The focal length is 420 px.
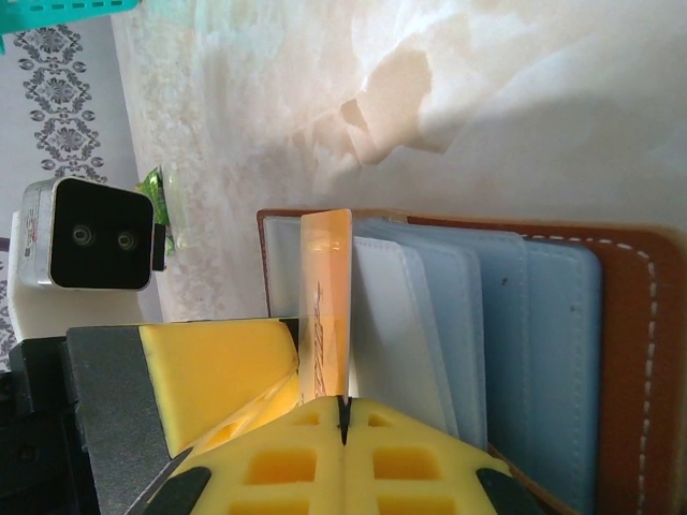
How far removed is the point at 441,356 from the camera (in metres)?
0.08

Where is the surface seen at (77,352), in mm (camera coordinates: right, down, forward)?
(-76, 26, 119)

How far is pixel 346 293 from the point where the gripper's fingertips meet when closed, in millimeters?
28

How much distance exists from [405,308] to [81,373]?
0.09 meters

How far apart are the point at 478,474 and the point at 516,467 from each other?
0.106 ft

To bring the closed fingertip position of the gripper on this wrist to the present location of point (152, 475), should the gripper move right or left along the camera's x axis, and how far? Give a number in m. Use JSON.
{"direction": "left", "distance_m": 0.049}

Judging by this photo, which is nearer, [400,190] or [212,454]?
[212,454]

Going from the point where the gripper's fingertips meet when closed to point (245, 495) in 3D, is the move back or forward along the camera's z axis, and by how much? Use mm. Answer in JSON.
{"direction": "back", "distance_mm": 35}

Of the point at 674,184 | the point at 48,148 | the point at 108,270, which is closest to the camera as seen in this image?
the point at 674,184

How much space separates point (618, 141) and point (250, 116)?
0.533 ft

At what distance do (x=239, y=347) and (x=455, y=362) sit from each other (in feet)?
0.21

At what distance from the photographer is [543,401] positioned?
0.08m

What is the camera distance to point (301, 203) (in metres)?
0.17

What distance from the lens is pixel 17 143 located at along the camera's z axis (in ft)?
1.69

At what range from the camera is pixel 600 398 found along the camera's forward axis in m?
0.07

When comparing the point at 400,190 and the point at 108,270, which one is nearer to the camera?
the point at 400,190

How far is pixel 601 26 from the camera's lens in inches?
2.65

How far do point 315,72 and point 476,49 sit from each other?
0.226 feet

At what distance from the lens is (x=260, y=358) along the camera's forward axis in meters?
0.12

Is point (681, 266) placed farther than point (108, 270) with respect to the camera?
No

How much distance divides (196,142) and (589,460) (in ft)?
0.90

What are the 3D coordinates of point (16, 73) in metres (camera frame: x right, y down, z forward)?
(-0.397, -0.229, 0.507)

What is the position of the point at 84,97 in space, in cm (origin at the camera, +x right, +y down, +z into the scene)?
(-33.7, -21.5, 54.3)

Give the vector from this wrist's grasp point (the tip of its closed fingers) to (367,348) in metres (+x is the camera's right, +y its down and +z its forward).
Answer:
(0.005, -0.014, 0.009)

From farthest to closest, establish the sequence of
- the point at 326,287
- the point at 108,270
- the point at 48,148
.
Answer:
the point at 48,148, the point at 108,270, the point at 326,287

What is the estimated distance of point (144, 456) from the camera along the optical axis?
0.11 metres

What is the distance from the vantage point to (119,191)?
0.18m
